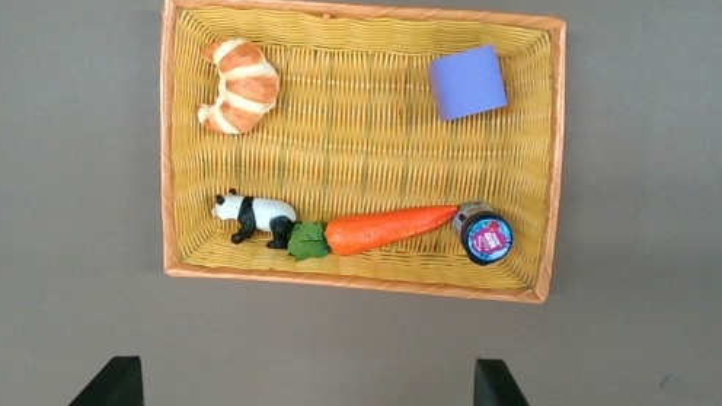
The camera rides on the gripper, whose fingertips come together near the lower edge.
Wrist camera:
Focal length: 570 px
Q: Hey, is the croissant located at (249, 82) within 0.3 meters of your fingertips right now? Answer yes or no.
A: no
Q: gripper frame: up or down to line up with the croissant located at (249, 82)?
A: up
